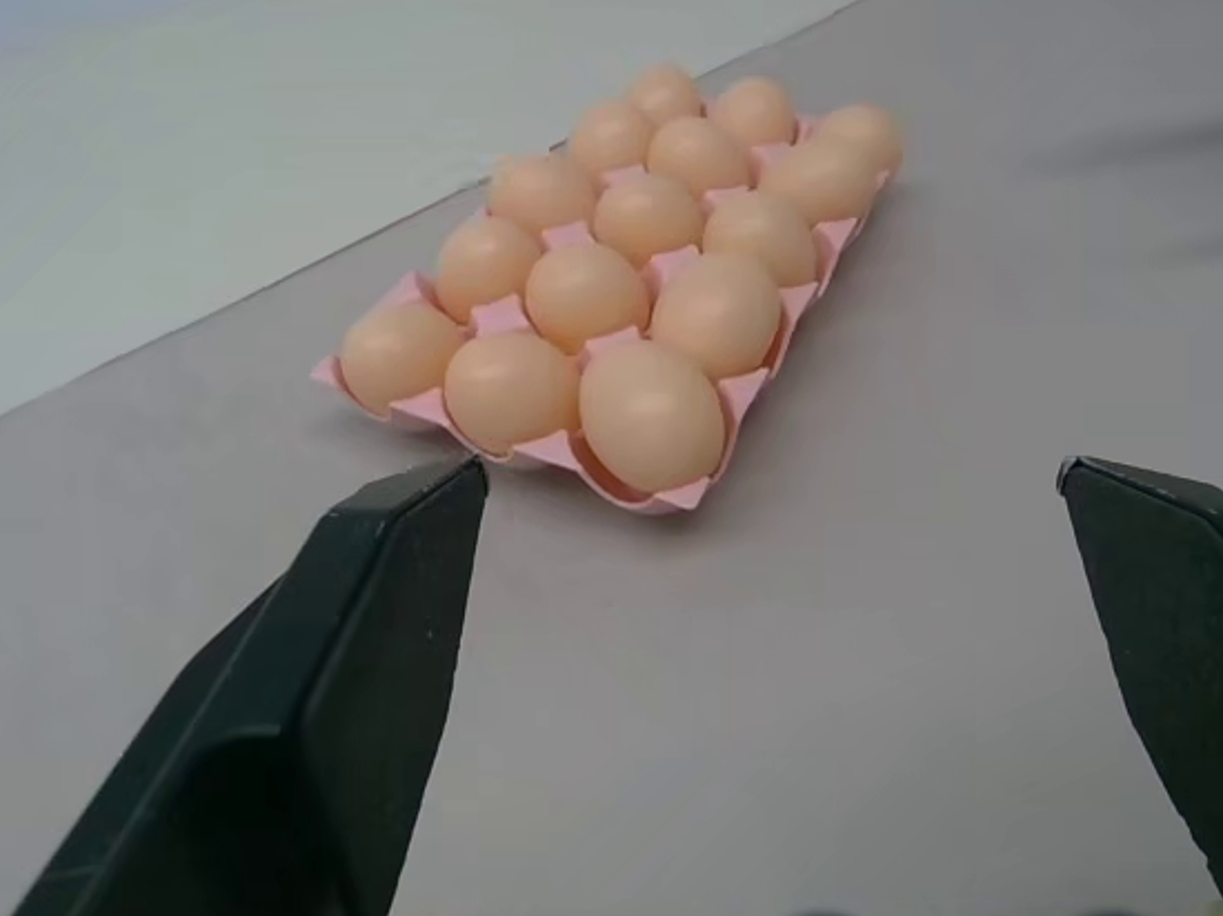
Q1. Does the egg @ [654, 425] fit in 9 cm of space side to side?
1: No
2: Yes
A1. 2

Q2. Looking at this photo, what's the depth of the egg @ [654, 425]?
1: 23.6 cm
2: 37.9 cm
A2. 1

